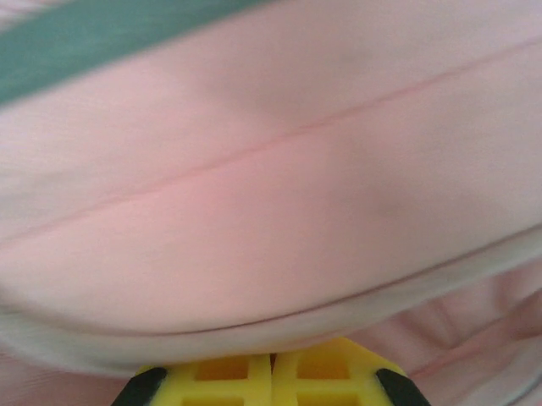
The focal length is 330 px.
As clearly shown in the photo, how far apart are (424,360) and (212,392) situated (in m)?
0.070

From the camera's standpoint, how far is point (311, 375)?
7.2 centimetres

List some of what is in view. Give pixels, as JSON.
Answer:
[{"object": "blurred pink panel", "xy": [271, 169]}]

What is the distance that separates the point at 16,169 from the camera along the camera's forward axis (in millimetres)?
63

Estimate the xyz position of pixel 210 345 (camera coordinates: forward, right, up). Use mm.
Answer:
(69, -13, -30)

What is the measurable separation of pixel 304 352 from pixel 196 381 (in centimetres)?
2.3

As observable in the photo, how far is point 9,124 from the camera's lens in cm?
6.2

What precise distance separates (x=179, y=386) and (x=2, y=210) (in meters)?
0.047

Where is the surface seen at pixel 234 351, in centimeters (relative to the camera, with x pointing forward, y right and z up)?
(6.9, -0.8, -3.1)

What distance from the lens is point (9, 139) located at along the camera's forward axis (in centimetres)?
6.2

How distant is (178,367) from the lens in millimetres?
64

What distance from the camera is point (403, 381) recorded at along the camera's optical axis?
6.0 centimetres

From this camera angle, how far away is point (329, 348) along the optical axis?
0.235 ft

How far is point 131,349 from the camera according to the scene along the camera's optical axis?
67 millimetres

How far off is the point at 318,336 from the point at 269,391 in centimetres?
1.8
